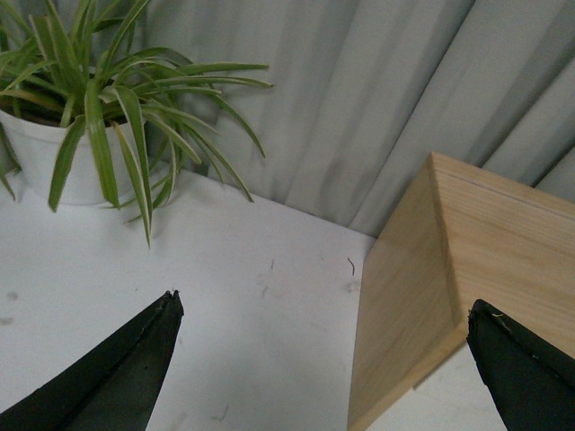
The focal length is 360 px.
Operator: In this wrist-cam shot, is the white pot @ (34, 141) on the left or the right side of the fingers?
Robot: Left.
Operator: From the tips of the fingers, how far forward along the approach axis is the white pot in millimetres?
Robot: 315 mm.
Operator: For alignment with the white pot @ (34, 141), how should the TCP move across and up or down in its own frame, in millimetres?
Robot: Left by 294 mm / down by 53 mm.
